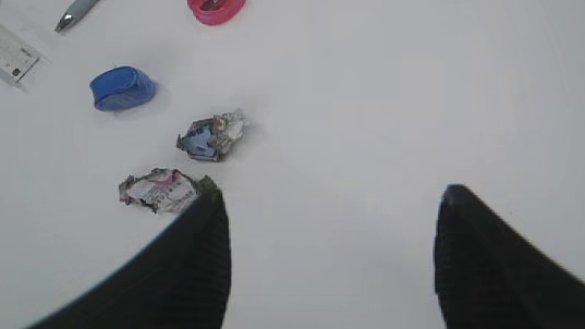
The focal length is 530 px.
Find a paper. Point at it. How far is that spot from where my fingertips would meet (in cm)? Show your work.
Where the fingertips would meet: pixel (328, 202), depth: about 12.1 cm
Paper: pixel (158, 190), depth: about 35.8 cm
Forward = object depth - fingertip depth = 35.8 - 12.1 = 23.7 cm
Right of the fingertips: about -11.6 cm
Down from the fingertips: about 4.1 cm
Distance = sqrt(forward^2 + right^2 + down^2) = sqrt(23.7^2 + (-11.6)^2 + 4.1^2) = 26.7 cm
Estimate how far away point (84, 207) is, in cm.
38.3
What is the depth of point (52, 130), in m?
0.401
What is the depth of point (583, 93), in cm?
39.5
